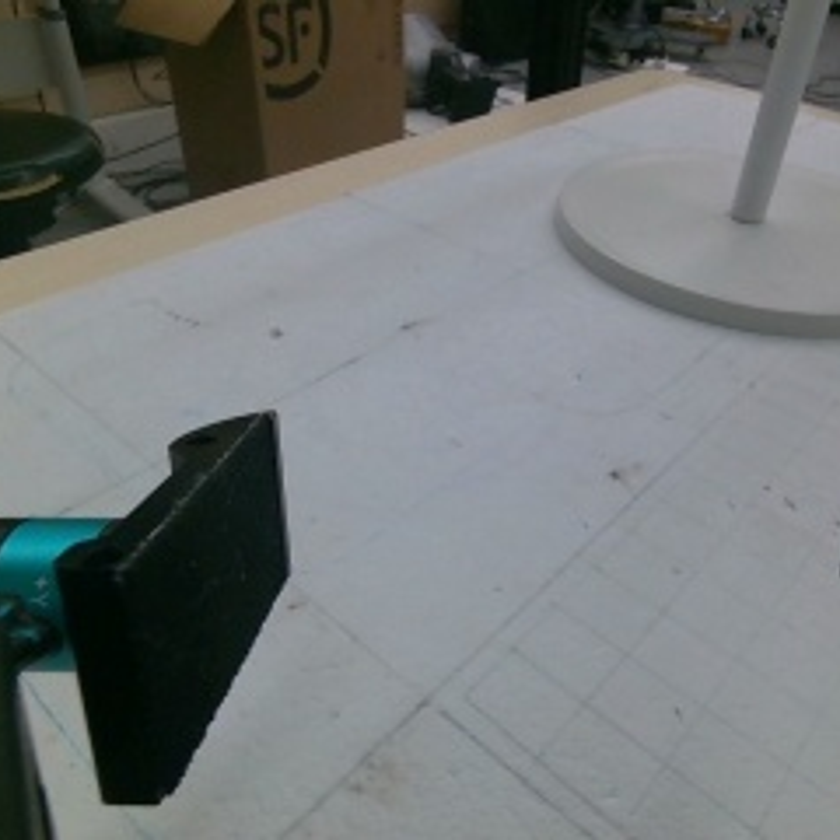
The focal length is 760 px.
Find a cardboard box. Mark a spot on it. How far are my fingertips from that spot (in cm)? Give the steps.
Where the fingertips would meet: pixel (558, 470), depth ~ 11.4 cm
Cardboard box: pixel (285, 64), depth ~ 162.4 cm
Forward = object depth - fingertip depth = 162.4 - 11.4 = 151.0 cm
Right of the fingertips ~ -45.8 cm
Down from the fingertips ~ -77.1 cm
Total distance = sqrt(forward**2 + right**2 + down**2) = sqrt(151.0**2 + (-45.8)**2 + (-77.1)**2) = 175.6 cm
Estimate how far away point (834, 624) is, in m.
0.22
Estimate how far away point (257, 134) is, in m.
1.65
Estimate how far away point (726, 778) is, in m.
0.18
